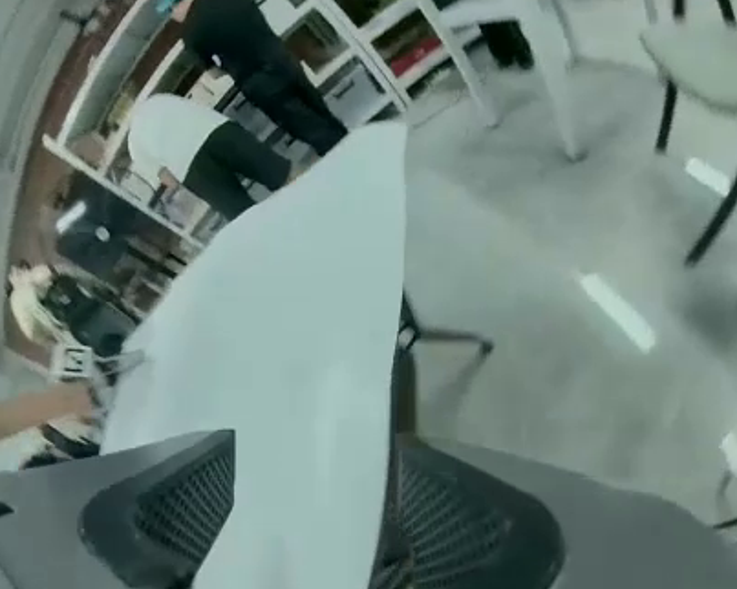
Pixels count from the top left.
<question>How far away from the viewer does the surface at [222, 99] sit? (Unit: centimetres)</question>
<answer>146.9 centimetres</answer>
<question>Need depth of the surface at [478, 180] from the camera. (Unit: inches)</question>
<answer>43.5 inches</answer>
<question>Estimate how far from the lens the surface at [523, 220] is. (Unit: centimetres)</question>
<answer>88.6 centimetres</answer>
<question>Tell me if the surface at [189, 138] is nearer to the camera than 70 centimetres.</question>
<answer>no</answer>
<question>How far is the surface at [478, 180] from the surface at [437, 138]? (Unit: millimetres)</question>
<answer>520 millimetres</answer>
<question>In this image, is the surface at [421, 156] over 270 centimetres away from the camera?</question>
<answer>no</answer>
